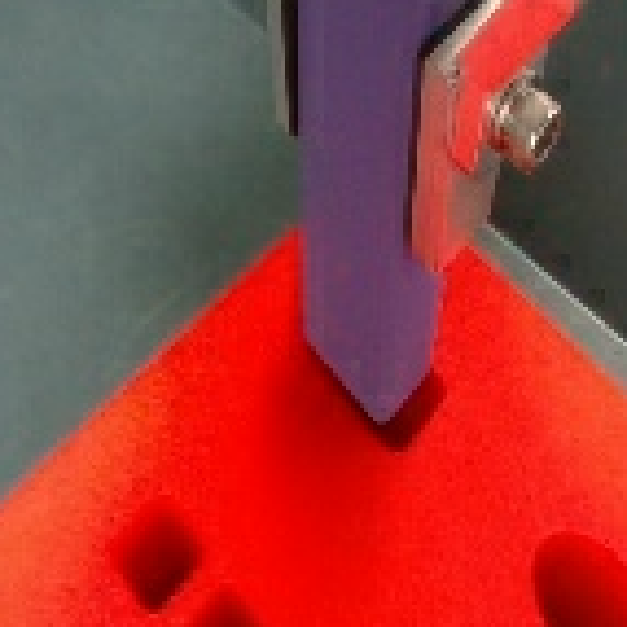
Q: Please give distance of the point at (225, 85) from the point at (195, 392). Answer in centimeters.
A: 16.1
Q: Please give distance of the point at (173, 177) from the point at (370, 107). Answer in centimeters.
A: 17.2
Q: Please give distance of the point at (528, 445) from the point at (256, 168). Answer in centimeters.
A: 15.7
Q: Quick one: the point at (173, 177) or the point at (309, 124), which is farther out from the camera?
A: point at (173, 177)
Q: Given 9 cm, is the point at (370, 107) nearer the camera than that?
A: Nope
